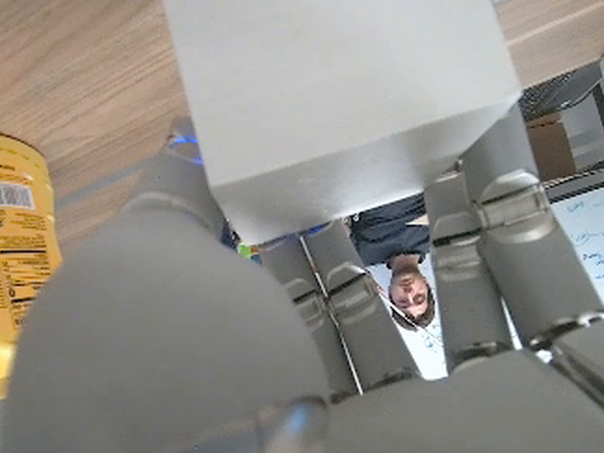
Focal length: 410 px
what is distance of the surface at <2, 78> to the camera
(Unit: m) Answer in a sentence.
The distance between the lens and the surface at <2, 78> is 0.253 m.
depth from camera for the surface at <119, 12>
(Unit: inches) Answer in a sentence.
The surface at <119, 12> is at a depth of 9.3 in.
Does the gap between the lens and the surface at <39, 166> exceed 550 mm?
No.
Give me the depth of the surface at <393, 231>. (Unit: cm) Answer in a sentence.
Measured from the camera, the surface at <393, 231> is 170.0 cm away.
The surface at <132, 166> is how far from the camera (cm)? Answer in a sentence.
The distance between the lens and the surface at <132, 166> is 41.7 cm.
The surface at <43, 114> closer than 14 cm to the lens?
No.
